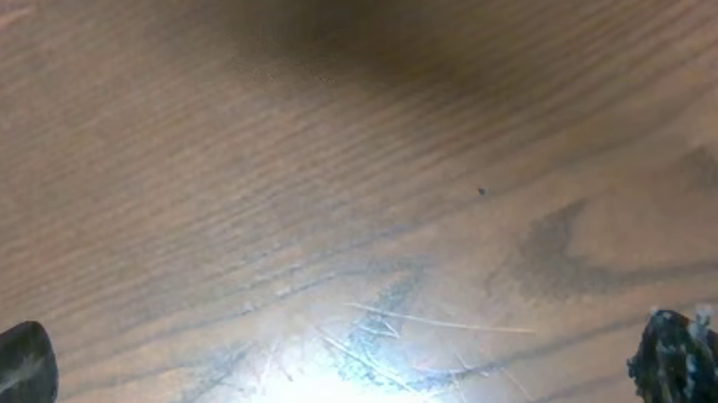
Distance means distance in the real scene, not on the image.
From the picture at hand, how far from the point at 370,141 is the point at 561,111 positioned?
3.29 inches

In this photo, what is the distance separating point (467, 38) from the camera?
253 mm

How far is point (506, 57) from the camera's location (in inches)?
9.95

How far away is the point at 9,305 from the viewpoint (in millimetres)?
258

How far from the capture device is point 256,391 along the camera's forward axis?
25.7 cm

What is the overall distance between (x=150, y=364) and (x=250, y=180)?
0.09 metres

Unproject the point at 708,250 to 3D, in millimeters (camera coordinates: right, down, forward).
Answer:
(148, 21, 253)

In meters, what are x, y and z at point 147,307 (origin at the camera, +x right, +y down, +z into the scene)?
(-0.095, 0.047, 0.257)

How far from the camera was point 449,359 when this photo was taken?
0.839ft

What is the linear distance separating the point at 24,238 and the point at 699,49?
31.0cm

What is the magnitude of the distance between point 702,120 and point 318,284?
0.18 metres

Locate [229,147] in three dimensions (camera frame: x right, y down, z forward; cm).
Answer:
(-5.8, -2.4, 25.5)

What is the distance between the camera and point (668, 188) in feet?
0.83

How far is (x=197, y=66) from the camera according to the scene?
255mm

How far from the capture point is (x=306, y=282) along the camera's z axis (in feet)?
0.84

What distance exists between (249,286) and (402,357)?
0.07 metres

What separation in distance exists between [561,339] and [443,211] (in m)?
0.07

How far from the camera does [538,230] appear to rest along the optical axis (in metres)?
0.25
